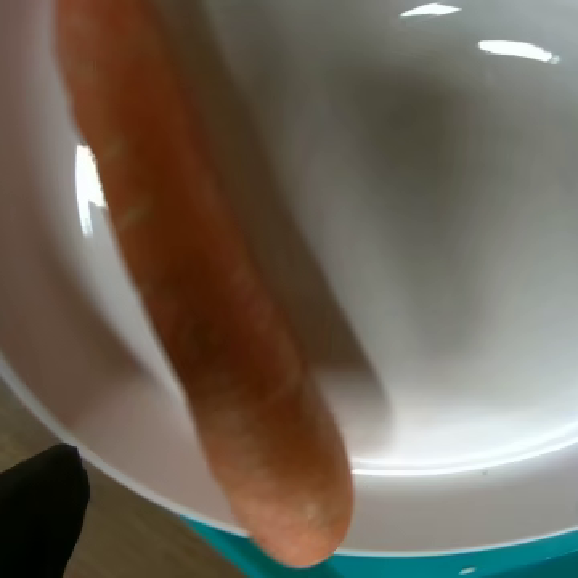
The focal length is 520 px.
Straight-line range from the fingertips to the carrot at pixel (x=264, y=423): 0.7 in.
